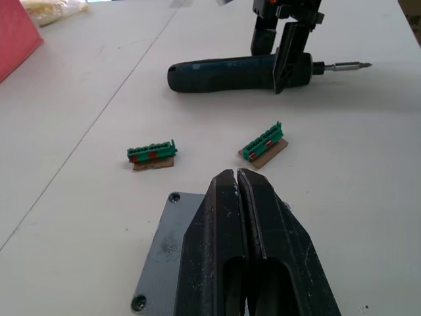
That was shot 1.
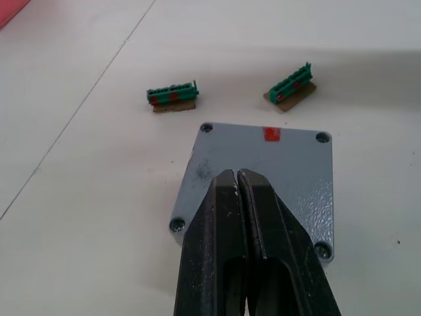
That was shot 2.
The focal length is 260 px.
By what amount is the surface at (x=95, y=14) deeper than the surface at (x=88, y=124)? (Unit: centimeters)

13.5 centimetres

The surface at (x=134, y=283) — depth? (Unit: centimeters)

17.1 centimetres

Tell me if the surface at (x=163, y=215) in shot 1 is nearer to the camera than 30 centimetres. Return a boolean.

True

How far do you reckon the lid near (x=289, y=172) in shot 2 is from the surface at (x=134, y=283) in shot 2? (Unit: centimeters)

12.5 centimetres

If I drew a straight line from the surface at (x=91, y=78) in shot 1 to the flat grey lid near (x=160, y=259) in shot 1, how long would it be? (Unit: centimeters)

36.5 centimetres

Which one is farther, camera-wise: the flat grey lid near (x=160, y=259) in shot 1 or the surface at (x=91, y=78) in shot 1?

The surface at (x=91, y=78) in shot 1

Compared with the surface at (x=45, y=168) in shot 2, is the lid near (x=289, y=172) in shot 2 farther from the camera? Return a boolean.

False

